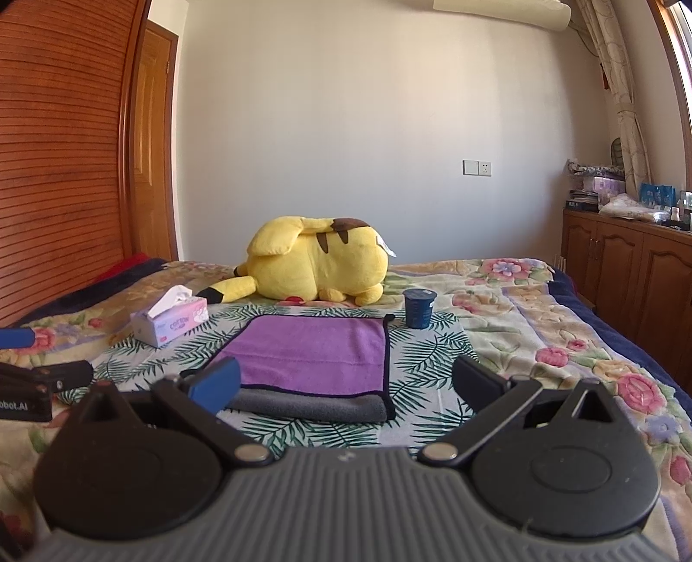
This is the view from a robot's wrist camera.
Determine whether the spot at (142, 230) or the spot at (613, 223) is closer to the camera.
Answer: The spot at (613, 223).
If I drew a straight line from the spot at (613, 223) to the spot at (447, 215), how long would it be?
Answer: Approximately 0.96 meters.
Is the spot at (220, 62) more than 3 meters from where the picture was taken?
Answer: no
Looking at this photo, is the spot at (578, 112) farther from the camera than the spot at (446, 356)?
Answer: yes
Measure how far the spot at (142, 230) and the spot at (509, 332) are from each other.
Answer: It's about 1.97 meters.
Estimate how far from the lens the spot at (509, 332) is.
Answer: 0.64 meters or so.
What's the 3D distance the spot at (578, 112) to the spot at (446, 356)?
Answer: It's about 2.00 meters.
